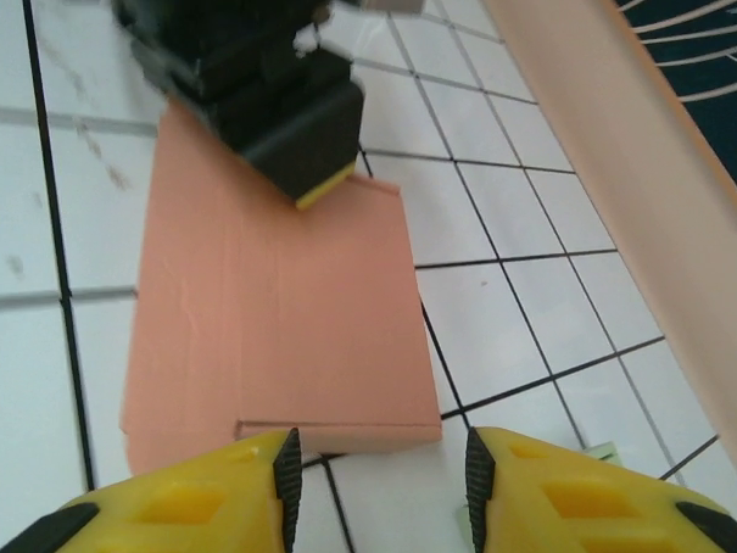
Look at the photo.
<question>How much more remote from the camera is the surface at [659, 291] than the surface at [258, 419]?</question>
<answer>By about 32.8 cm.</answer>
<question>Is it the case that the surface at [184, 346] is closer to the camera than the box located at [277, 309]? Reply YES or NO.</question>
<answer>YES</answer>
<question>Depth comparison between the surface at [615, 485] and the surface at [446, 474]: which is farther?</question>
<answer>The surface at [446, 474] is further away.</answer>
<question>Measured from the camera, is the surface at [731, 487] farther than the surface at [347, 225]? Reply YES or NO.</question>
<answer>YES</answer>
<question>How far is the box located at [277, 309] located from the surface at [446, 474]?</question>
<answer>I'd say 14.3 cm.</answer>
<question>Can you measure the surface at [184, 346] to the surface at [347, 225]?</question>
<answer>roughly 11.2 cm</answer>
